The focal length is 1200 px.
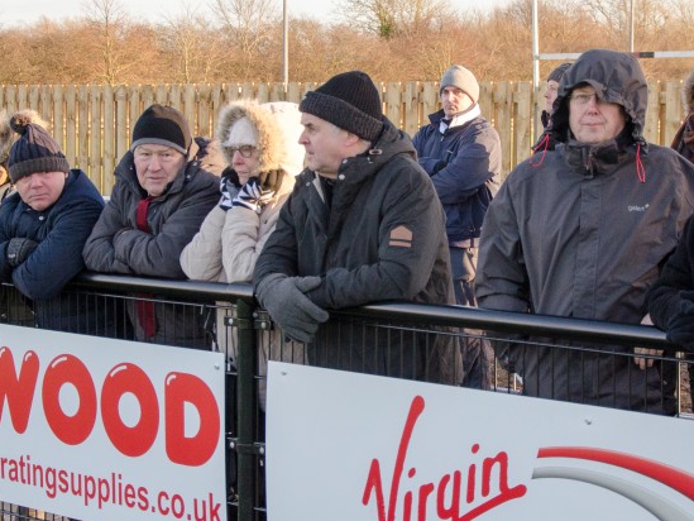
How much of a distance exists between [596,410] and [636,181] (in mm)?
953

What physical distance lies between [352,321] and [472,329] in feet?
1.61

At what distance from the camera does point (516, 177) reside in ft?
14.0

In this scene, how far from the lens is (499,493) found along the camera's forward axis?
3.68 metres

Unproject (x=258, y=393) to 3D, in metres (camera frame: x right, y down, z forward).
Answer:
(-0.32, 0.48, 4.41)

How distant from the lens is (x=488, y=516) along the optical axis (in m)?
3.71

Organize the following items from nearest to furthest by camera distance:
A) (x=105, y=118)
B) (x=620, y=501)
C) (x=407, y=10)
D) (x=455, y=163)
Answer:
1. (x=620, y=501)
2. (x=455, y=163)
3. (x=105, y=118)
4. (x=407, y=10)

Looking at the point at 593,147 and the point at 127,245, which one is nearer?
the point at 593,147

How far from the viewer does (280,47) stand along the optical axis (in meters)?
39.5

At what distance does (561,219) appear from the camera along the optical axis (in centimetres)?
406

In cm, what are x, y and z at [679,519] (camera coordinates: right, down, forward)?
(92, 72, 330)

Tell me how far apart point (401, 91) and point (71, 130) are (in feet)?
23.0

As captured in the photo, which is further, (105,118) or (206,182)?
(105,118)

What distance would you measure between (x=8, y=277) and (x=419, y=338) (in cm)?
213

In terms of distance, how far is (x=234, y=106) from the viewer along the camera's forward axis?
17.2 feet

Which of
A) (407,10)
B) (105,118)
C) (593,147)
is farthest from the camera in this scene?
(407,10)

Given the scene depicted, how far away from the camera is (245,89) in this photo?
1715 cm

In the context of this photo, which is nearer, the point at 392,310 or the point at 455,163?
the point at 392,310

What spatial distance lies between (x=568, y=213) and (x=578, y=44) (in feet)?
133

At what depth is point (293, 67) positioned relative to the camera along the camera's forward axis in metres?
37.8

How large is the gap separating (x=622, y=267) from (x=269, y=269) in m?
1.29

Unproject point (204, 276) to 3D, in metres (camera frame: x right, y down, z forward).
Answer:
(-0.58, 0.06, 4.94)

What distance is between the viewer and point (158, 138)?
205 inches
